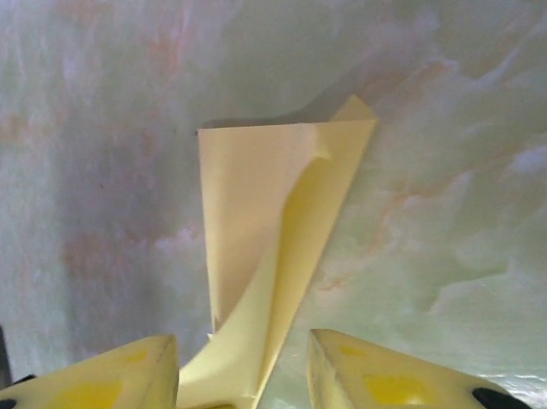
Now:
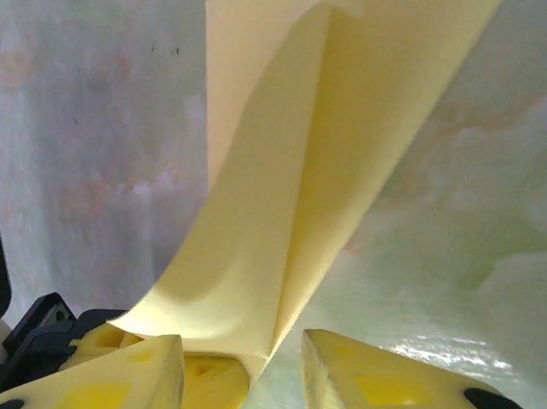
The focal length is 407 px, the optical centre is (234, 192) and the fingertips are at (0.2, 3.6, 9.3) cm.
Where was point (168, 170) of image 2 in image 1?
[188, 226]
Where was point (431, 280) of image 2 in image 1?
[397, 306]
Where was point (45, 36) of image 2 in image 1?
[74, 115]
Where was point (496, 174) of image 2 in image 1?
[433, 227]
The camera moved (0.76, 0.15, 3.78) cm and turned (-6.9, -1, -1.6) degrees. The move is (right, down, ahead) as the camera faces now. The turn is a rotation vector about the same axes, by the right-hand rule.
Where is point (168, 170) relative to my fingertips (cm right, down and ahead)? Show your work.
In image 1: (188, 226)
Lens distortion: small
Without the rotation = (188, 226) rotated by (6.9, 1, 1.6) degrees = (195, 176)
Shift in x = 195 - 168 = 27 px
Pixels from centre = 195 - 234 = -39 px
Depth = (focal length * move right - pixels from centre * move ahead) / shift = (407 * 0.76 - (-39) * 3.78) / 27 = (309.32 - (-147.42)) / 27 = 456.74 / 27 = 16.9 cm
Right of the camera = (x - centre x) * depth / focal length = (168 - 234) * 16.9 / 407 = -2.7 cm
Down from the camera = (y - centre y) * depth / focal length = (170 - 192) * 16.9 / 407 = -0.9 cm
Offset = (right, down, depth) - fingertips = (-2.7, -0.9, 16.9) - (0.2, 3.6, 9.3) = (-2.9, -4.5, 7.6) cm
Between the fingers? no
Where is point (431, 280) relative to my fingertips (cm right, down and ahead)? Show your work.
In image 1: (397, 306)
Lens distortion: small
Without the rotation = (397, 306) rotated by (6.9, 1, 1.6) degrees = (398, 260)
Shift in x = 398 - 431 = -33 px
Pixels from centre = 398 - 234 = 164 px
Depth = (focal length * move right - pixels from centre * move ahead) / shift = (407 * 0.76 - 164 * 3.78) / (-33) = (309.32 - 619.92) / (-33) = -310.6 / (-33) = 9.4 cm
Right of the camera = (x - centre x) * depth / focal length = (431 - 234) * 9.4 / 407 = 4.5 cm
Down from the camera = (y - centre y) * depth / focal length = (280 - 192) * 9.4 / 407 = 2.0 cm
Offset = (right, down, depth) - fingertips = (4.5, 2.0, 9.4) - (0.2, 3.6, 9.3) = (4.3, -1.6, 0.1) cm
Between the fingers? maybe
